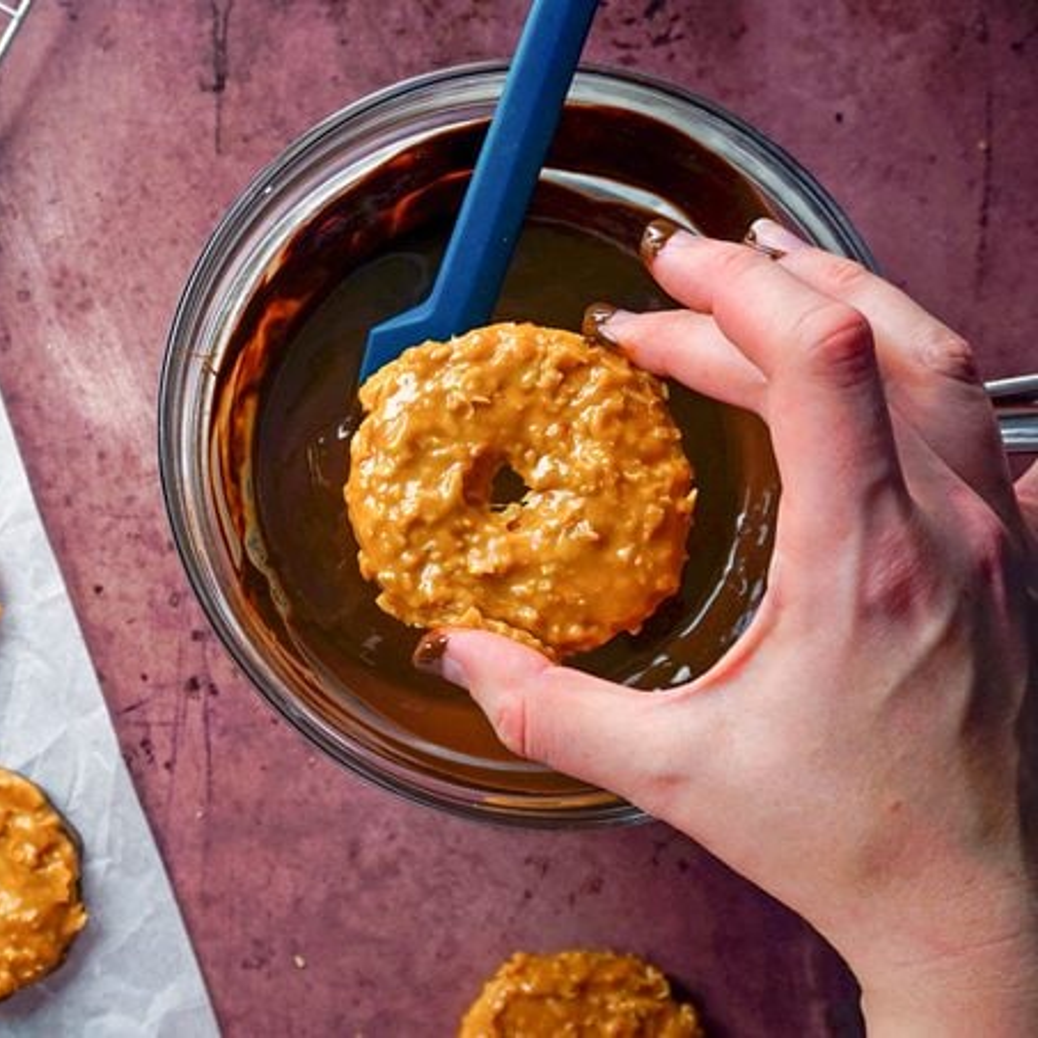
- range to the bowl rim: 55 cm.
- the surface at (803, 656)-to-surface at (940, 248) depth gap: 14 cm.
- depth order the surface at (67, 530) vs the ring-shaped cookie @ (562, 507) - farther: The surface at (67, 530).
- the surface at (569, 264) depth (from camera): 55 cm.
